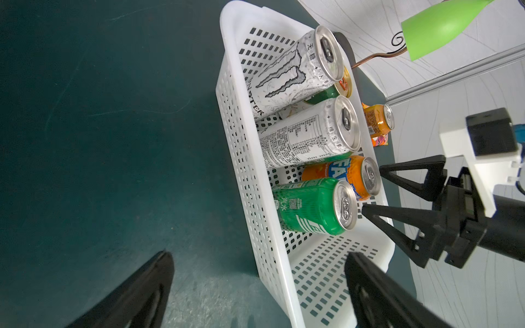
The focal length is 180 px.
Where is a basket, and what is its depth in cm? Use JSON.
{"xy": [299, 260], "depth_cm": 29.1}
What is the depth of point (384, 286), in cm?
6.9
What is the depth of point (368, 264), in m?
0.081
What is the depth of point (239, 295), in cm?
23.7
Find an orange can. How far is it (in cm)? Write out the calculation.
Location: (378, 113)
Edge pixels: (376, 104), (383, 134)
Size in the image = √((383 - 376)² + (134 - 104)²) = 31 px
Real size ≈ 6.1 cm
Depth = focal length × real size / size in the image = 180 × 6.1 / 31 = 35.4 cm
